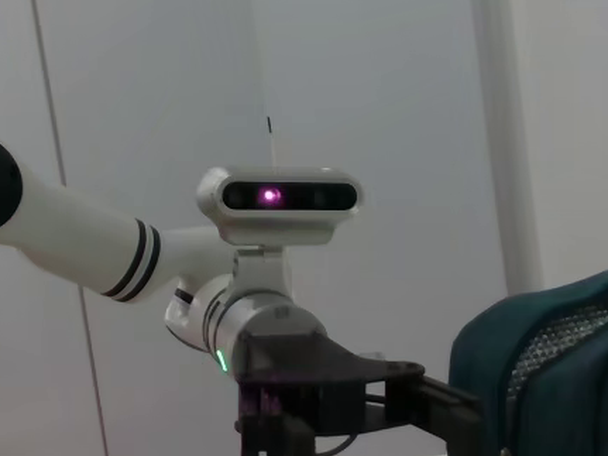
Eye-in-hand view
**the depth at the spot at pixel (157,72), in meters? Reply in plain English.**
In camera coordinates, the spot at pixel (157,72) has a depth of 1.605m.

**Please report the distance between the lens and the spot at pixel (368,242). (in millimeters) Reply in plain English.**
In this image, the depth of the spot at pixel (368,242) is roughly 1603mm.

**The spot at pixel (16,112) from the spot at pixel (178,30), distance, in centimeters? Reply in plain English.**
The spot at pixel (16,112) and the spot at pixel (178,30) sit about 34.2cm from each other.

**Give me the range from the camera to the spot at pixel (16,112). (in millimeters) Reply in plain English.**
Looking through the camera, the spot at pixel (16,112) is about 1600mm away.

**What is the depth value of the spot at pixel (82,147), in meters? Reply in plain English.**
The distance from the camera to the spot at pixel (82,147) is 1.611m.

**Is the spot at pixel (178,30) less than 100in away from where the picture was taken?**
Yes

